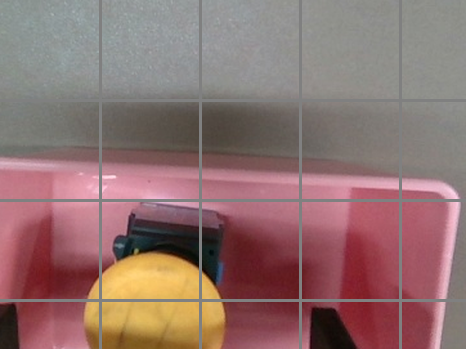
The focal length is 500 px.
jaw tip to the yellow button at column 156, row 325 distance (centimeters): 3.3
